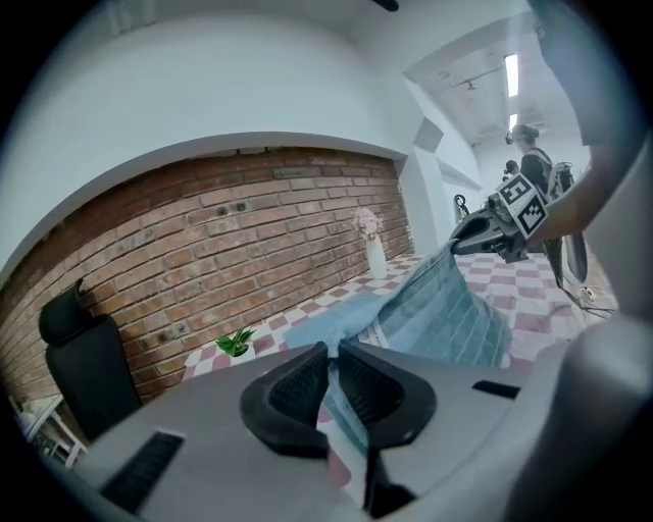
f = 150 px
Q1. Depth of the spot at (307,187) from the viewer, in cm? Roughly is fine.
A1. Around 66 centimeters

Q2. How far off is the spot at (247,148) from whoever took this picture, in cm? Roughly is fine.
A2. Around 51 centimeters

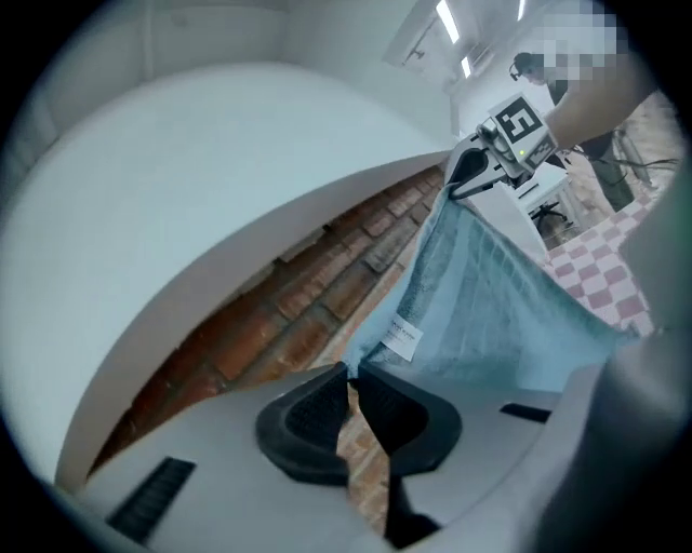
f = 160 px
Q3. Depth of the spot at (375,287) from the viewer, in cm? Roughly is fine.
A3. Around 31 centimeters

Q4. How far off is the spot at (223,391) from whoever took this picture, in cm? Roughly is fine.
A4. Around 17 centimeters

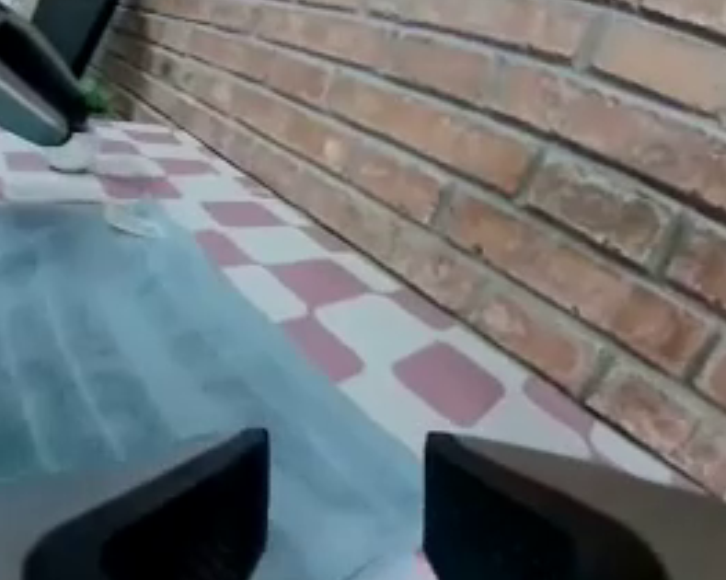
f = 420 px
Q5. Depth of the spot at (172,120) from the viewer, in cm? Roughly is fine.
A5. Around 66 centimeters

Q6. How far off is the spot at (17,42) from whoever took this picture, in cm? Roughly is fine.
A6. Around 22 centimeters

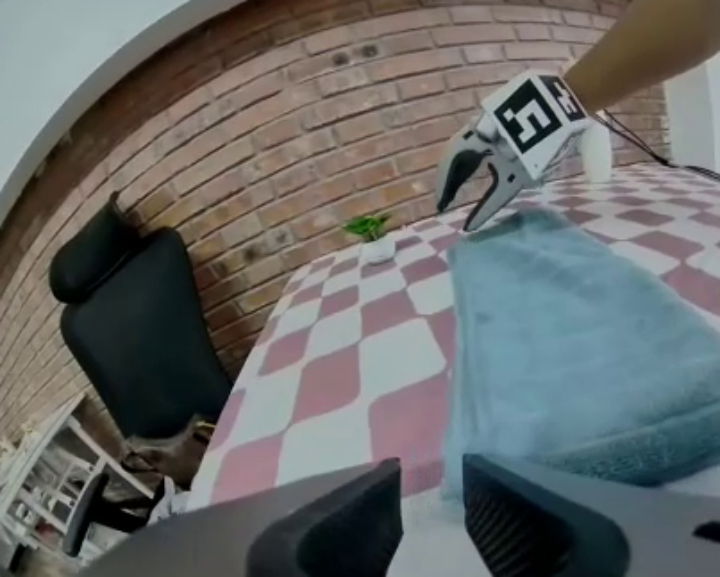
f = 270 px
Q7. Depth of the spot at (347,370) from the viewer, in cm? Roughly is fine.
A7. Around 25 centimeters

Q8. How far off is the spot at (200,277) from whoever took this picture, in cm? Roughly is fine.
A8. Around 75 centimeters

